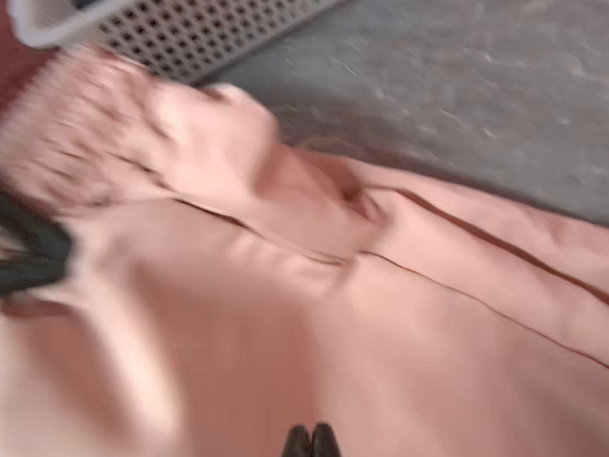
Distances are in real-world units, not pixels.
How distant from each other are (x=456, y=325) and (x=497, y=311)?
21 mm

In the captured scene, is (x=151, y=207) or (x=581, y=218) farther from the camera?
(x=581, y=218)

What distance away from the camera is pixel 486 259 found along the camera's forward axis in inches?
8.20

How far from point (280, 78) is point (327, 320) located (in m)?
0.223

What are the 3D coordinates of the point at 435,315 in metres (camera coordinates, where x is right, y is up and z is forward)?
(0.063, -0.039, 0.208)

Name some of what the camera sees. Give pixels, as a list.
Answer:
- pink cloth [493,367]

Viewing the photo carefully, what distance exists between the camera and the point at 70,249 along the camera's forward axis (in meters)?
0.145

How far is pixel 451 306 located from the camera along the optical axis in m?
0.210

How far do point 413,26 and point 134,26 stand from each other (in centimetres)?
21.8

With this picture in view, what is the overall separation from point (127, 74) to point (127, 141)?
2.4cm

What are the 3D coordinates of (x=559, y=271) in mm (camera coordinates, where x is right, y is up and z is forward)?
(121, -19, 205)

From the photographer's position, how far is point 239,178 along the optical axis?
16.6 cm

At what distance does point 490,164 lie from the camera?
26.9 centimetres

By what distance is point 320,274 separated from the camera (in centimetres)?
21.3

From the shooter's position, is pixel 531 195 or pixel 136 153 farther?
pixel 531 195

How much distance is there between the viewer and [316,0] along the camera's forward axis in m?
0.356

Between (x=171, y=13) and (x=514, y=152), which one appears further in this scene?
(x=171, y=13)

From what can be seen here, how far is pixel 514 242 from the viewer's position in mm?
212
